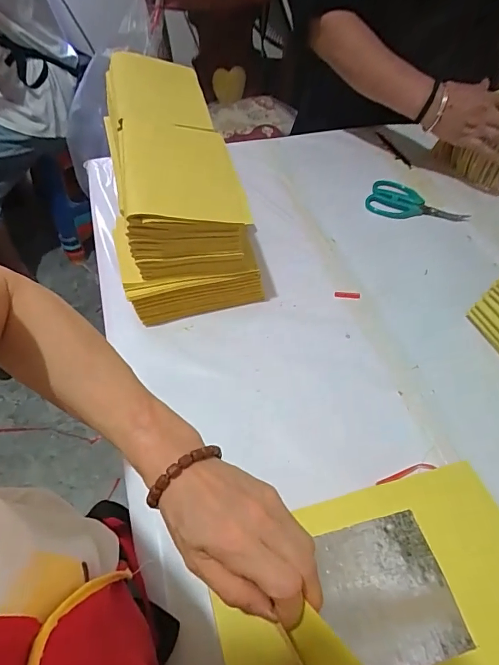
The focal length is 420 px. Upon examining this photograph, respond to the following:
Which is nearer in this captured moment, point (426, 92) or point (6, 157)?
point (426, 92)

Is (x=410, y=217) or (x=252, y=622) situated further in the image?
(x=410, y=217)

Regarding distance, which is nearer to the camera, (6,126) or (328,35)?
(328,35)

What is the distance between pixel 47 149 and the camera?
1.34 meters

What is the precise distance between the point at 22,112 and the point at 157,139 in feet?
3.29

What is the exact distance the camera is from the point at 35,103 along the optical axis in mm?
1248

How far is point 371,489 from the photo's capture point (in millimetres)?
334

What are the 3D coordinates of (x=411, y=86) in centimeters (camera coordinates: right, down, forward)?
(25.2, -38.4, 65.5)

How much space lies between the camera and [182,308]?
511 millimetres

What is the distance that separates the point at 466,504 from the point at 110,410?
0.27 m

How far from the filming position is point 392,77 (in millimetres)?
673

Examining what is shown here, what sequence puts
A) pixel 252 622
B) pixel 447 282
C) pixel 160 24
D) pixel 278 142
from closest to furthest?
1. pixel 252 622
2. pixel 447 282
3. pixel 278 142
4. pixel 160 24

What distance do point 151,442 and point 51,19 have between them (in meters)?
1.42

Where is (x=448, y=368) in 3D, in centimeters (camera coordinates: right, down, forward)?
(23.6, 4.3, 50.0)

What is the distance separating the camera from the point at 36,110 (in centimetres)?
126.5

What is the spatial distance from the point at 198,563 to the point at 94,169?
0.67 metres

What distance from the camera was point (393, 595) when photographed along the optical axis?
0.29 meters

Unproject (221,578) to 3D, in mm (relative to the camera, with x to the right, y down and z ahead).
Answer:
(-16, 145, 248)

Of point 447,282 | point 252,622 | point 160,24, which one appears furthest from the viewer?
point 160,24

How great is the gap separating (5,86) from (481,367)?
1.50m

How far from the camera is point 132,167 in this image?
539 mm

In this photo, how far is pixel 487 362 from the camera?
51.9 cm
